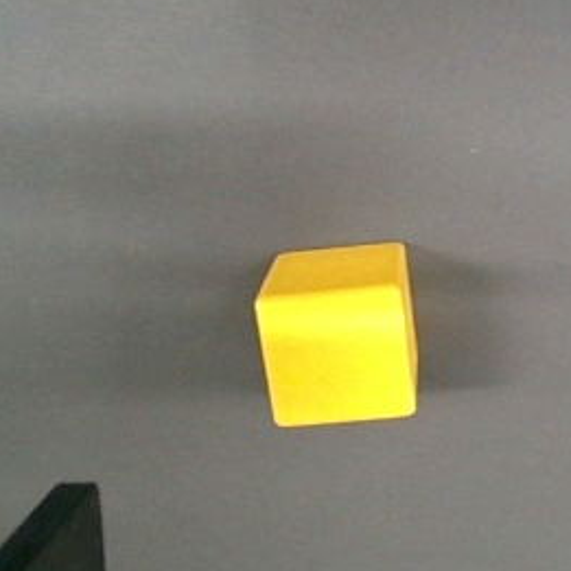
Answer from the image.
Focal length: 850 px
> Would you mind estimating how wide the yellow block at 335,329 is? Give it in m. Just the number.
0.051
